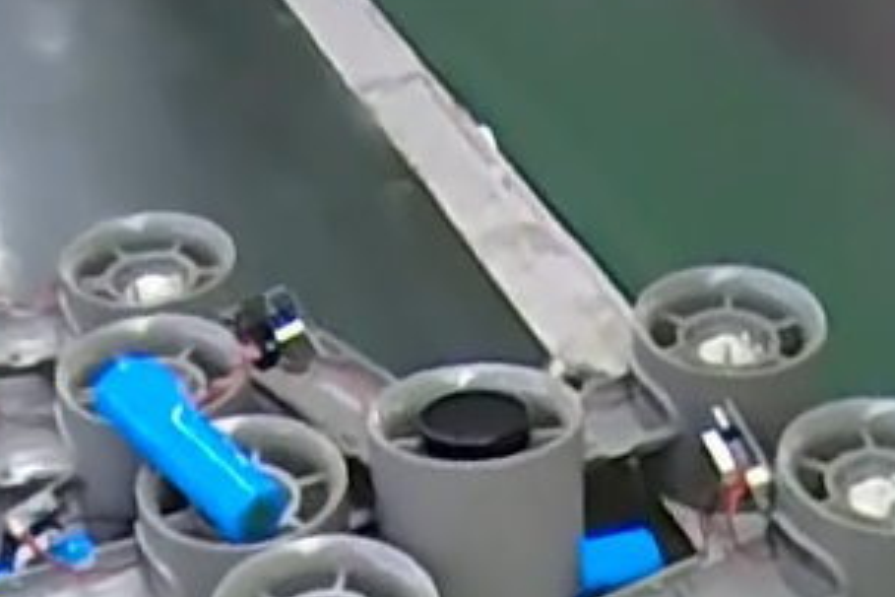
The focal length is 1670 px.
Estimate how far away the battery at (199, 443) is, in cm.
45.5
